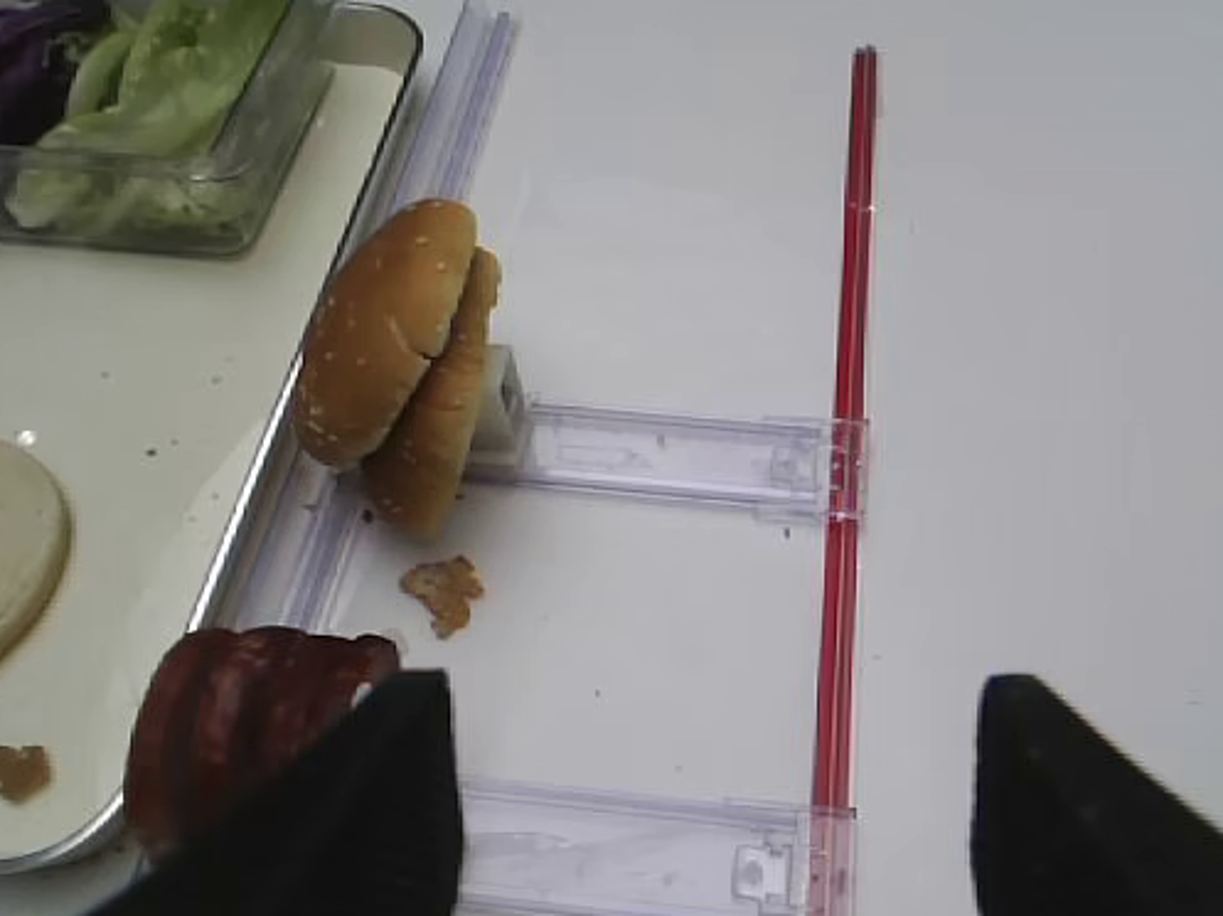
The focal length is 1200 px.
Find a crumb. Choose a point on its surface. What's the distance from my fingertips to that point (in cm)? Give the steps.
Where the fingertips would meet: pixel (716, 766), depth ~ 11.9 cm
Crumb: pixel (441, 592), depth ~ 37.3 cm
Ahead = object depth - fingertip depth = 37.3 - 11.9 = 25.4 cm
Right of the fingertips ~ -8.5 cm
Down from the fingertips ~ 1.6 cm
Straight-line distance = sqrt(ahead**2 + right**2 + down**2) = sqrt(25.4**2 + (-8.5)**2 + 1.6**2) = 26.8 cm
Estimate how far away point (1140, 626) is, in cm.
37.0
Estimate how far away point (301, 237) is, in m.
0.46
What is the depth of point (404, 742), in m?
0.10
